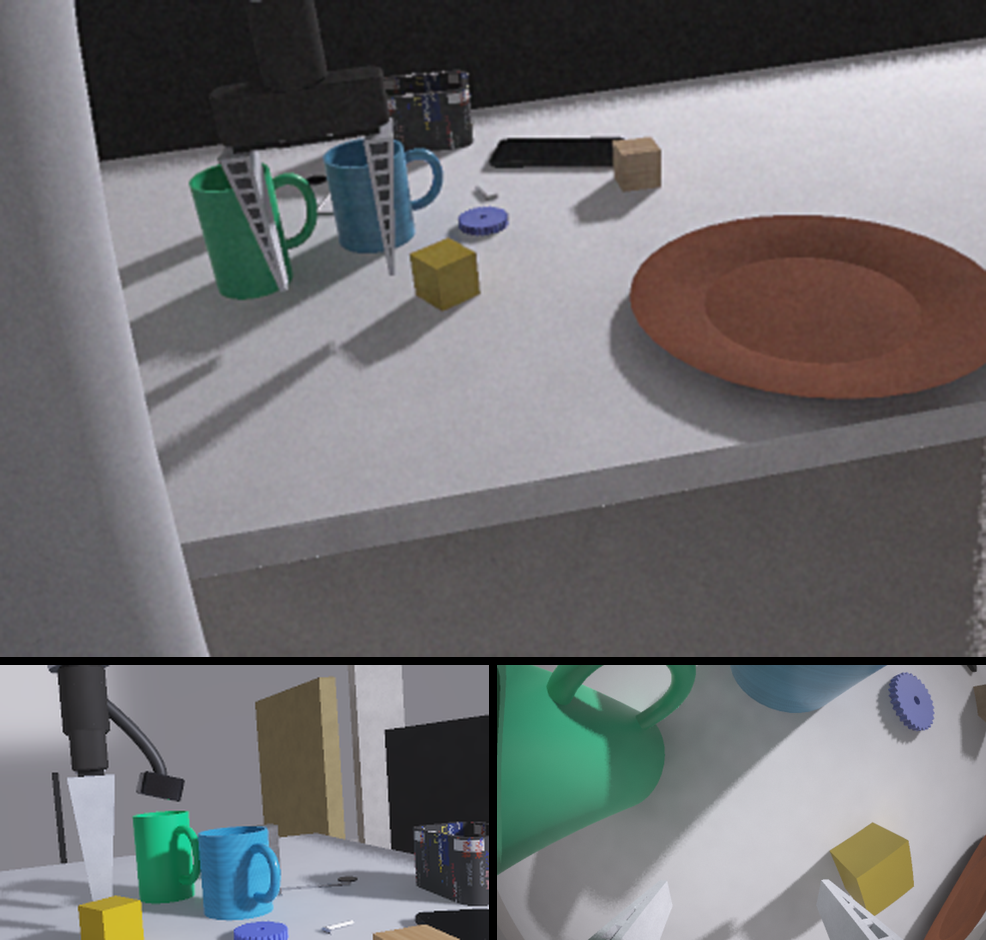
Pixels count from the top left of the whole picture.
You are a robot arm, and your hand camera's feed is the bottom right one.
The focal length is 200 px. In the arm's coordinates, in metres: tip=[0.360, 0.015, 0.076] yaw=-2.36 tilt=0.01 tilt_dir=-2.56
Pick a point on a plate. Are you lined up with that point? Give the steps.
Plate: pixel (961, 897)
Going straight down, the gripper lands at: (743, 868)
Error right in the picture ≈ 0.306 m
Error up in the picture ≈ -0.075 m
Picture right, in the arm's axes = (cos(yaw), sin(yaw)) = (cos(-2.36), sin(-2.36)) = (-0.710, -0.704)
Picture up, in the arm's axes = (-sin(yaw), cos(yaw)) = (0.704, -0.710)
Move = error right * picture right + error up * picture up = 0.306 * (-0.710, -0.704) + (-0.075) * (0.704, -0.710) = (-0.270, -0.162) m
New position = tip + move = (0.360, 0.015) + (-0.270, -0.162) = (0.090, -0.147) m
Distance to move = sqrt((-0.270)^2 + (-0.162)^2) = 0.315 m
Lined up (within 0.02 m)? 0.315 >= 0.02, so no
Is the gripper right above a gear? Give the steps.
Gear: pixel (905, 703)
Going straight down, the gripper lands at: (743, 868)
Error right in the picture ≈ 0.114 m
Error up in the picture ≈ 0.122 m
Picture right, in the arm's axes = (cos(yaw), sin(yaw)) = (cos(-2.36), sin(-2.36)) = (-0.710, -0.704)
Picture up, in the arm's axes = (-sin(yaw), cos(yaw)) = (0.704, -0.710)
Move = error right * picture right + error up * picture up = 0.114 * (-0.710, -0.704) + 0.122 * (0.704, -0.710) = (0.005, -0.167) m
New position = tip + move = (0.360, 0.015) + (0.005, -0.167) = (0.365, -0.152) m
Distance to move = sqrt(0.005^2 + (-0.167)^2) = 0.167 m
Lined up (within 0.02 m)? 0.167 >= 0.02, so no
